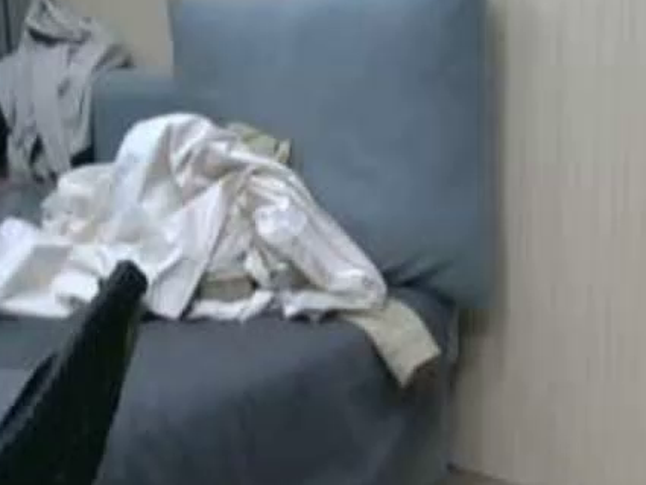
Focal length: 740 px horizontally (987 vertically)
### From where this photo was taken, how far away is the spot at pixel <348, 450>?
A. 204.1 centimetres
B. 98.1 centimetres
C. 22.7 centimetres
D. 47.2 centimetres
B.

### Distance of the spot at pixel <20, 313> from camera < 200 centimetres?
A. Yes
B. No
A.

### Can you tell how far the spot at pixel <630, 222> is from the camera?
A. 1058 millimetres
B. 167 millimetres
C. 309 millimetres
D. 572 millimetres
A.

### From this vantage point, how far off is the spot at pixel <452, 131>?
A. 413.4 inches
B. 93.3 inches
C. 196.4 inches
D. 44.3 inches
D.

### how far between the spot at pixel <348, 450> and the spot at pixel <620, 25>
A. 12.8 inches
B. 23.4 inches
B.

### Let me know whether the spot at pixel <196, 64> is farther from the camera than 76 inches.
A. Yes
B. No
B.

